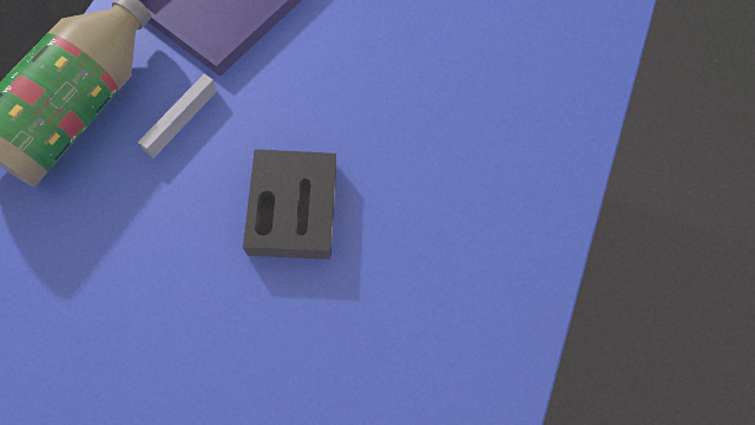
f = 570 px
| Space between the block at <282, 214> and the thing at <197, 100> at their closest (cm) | 7.4 |
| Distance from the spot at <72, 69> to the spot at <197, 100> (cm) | 9.8 |
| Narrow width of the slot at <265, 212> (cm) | 1.4 |
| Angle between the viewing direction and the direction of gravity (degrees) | 20 |
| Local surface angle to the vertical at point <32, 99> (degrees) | 67 |
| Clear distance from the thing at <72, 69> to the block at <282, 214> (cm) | 13.0 |
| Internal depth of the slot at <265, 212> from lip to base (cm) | 1.5 |
